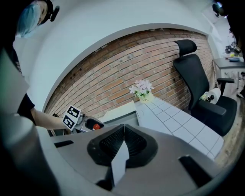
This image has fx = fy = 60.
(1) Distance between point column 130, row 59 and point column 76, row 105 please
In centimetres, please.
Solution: approx. 87.4 cm
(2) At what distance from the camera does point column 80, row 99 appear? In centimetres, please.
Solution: approx. 63.5 cm
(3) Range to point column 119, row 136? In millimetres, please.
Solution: approx. 83 mm
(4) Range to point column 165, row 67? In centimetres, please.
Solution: approx. 50.7 cm
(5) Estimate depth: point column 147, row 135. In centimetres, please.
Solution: approx. 5.9 cm
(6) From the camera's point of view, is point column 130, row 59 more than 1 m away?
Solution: no
